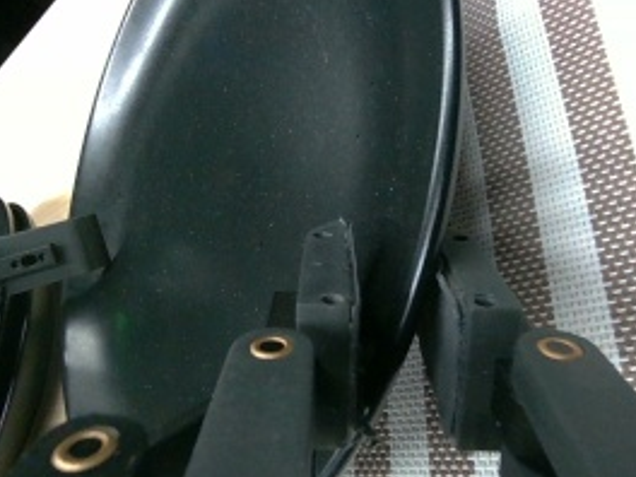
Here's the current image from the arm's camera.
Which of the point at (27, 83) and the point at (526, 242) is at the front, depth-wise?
the point at (526, 242)
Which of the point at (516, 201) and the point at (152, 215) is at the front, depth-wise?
the point at (516, 201)
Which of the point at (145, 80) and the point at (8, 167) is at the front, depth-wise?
the point at (145, 80)
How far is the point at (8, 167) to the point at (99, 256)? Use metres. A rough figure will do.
0.31 metres
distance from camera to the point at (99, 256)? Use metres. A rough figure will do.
0.23 metres
